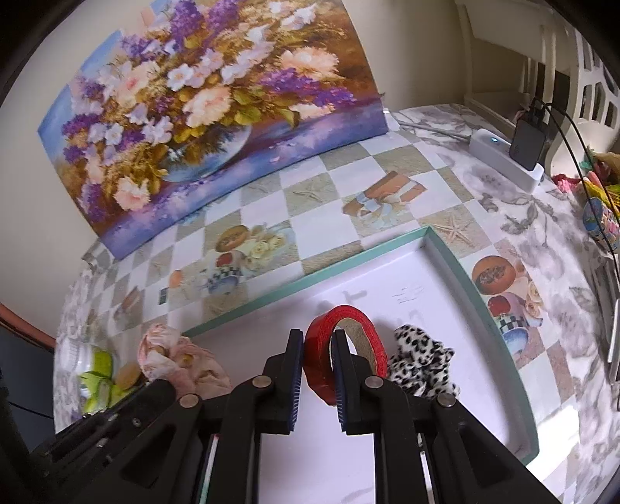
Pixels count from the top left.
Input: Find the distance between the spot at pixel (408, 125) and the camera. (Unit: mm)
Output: about 316 mm
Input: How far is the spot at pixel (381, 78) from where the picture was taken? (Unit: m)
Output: about 0.308 m
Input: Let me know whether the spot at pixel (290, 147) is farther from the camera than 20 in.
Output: no
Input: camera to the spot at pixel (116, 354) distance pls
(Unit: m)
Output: about 0.277 m
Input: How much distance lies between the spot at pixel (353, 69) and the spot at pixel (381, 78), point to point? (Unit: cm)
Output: about 11.0 cm
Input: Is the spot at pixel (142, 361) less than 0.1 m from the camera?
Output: no
